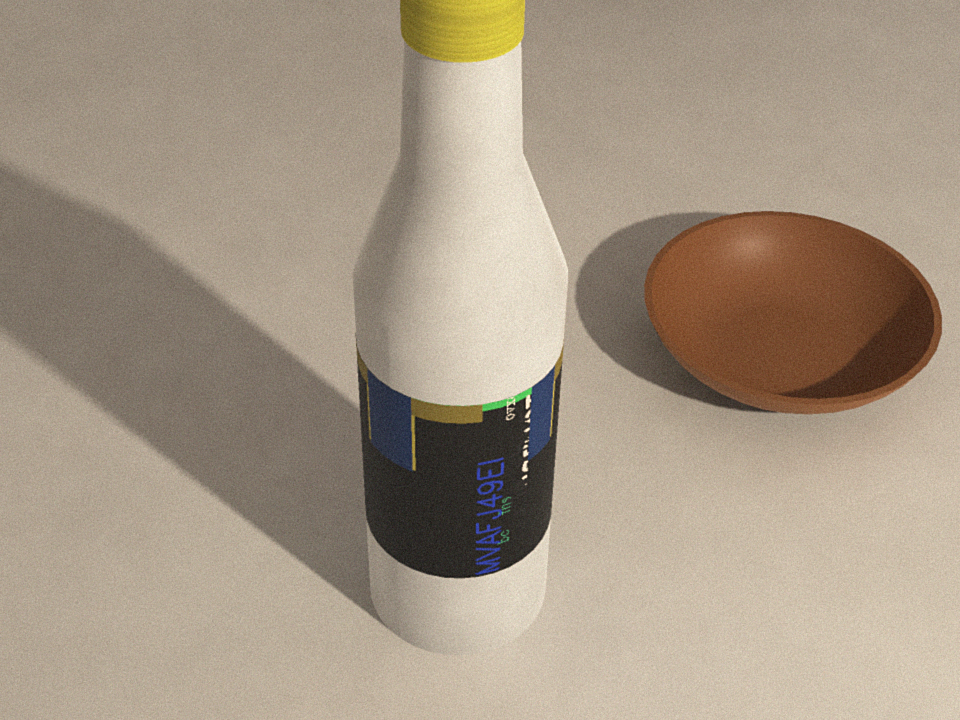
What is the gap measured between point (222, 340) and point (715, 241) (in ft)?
0.675

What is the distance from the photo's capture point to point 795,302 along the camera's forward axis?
60.9 centimetres

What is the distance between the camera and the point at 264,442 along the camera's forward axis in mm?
552

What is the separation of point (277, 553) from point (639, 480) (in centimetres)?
13.4

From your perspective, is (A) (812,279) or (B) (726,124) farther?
(B) (726,124)

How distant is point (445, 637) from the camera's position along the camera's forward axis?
47.7 cm

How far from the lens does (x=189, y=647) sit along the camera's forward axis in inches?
19.04

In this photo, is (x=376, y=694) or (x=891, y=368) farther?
(x=891, y=368)

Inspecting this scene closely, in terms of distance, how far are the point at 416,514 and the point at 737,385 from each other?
0.154 metres

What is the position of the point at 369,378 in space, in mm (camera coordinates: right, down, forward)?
(-31, 5, 416)

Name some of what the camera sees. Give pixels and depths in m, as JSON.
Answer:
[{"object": "bowl", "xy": [792, 311], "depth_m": 0.605}]

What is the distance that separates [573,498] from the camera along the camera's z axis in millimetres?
534

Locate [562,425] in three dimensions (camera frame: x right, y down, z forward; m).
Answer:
(0.031, 0.025, 0.561)

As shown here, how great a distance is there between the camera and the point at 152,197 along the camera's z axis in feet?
2.170

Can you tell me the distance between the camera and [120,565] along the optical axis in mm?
508

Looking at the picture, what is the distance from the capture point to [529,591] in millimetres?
478

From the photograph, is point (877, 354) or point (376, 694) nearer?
point (376, 694)

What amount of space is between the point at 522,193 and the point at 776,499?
204 mm
